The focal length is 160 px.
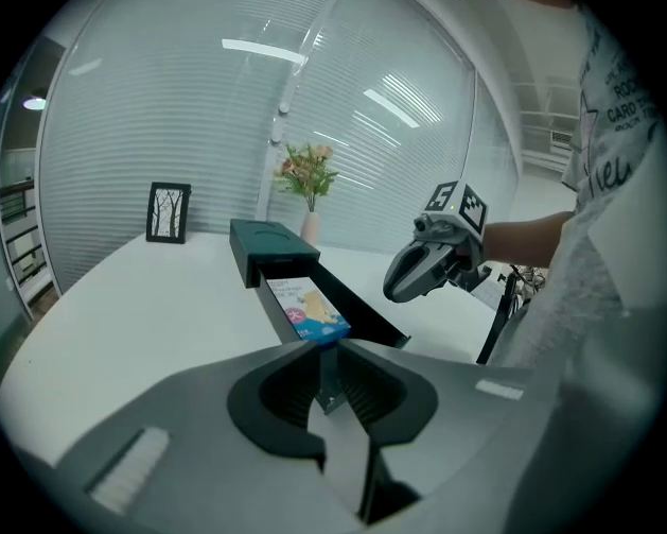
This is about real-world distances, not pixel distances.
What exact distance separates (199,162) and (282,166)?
0.283m

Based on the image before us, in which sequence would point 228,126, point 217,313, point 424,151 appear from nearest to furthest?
1. point 217,313
2. point 228,126
3. point 424,151

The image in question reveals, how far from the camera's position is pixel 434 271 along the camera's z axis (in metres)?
0.184

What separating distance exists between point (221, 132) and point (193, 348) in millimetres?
571

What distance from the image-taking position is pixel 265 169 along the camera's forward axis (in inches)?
16.70

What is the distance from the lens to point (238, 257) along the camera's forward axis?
304mm

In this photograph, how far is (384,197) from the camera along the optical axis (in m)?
0.676

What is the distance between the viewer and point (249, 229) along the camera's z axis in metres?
0.351

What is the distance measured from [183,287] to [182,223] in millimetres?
226

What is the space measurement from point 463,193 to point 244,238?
1.233 ft

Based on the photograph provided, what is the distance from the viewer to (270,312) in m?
0.210

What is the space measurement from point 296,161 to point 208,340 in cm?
43.0

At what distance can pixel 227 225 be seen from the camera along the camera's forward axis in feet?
1.553

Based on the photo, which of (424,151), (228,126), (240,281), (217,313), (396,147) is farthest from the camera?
(424,151)

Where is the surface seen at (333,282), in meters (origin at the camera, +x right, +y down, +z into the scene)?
(0.000, 0.029, 0.291)

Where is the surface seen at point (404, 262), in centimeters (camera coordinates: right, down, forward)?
(11.3, -0.6, 24.3)

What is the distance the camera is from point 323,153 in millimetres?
358

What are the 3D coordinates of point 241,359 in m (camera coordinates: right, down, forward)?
(-0.043, 0.044, 0.064)

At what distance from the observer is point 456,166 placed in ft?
2.537

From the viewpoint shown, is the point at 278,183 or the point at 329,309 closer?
the point at 329,309

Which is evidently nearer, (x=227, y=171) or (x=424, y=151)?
(x=227, y=171)

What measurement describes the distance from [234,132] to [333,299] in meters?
0.564
